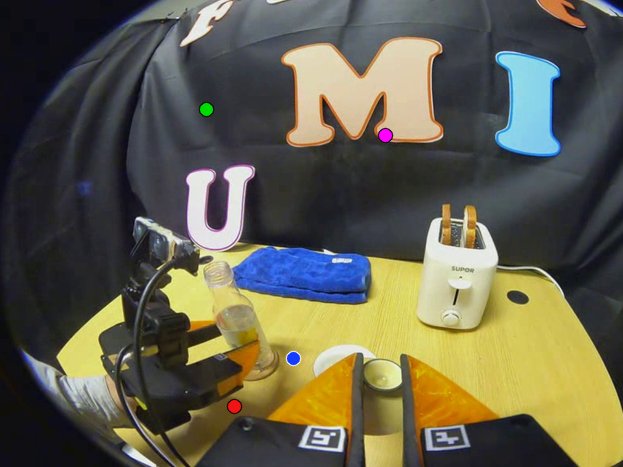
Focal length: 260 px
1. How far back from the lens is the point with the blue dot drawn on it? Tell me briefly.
About 363 millimeters.
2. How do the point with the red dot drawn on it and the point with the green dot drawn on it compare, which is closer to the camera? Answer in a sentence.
The point with the red dot drawn on it is nearer the lens.
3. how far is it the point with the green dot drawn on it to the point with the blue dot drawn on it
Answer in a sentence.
I get 788 millimeters.
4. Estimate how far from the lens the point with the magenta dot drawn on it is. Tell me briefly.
Roughly 525 millimeters from the viewpoint.
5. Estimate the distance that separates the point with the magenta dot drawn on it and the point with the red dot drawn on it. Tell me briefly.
roughly 646 millimeters
